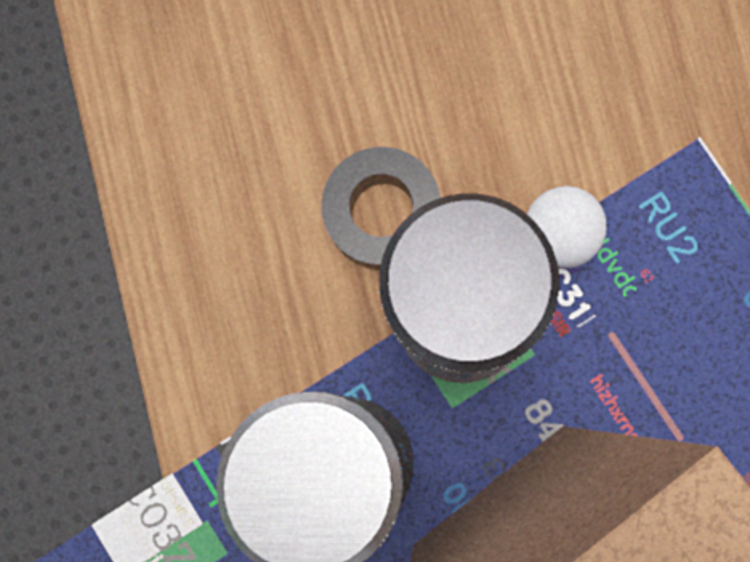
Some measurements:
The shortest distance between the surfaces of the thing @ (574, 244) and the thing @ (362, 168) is 4 centimetres.
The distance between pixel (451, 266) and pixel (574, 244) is 11 centimetres.
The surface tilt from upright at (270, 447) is 90°.
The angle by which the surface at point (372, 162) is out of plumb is 90°.
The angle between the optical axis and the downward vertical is 11°.
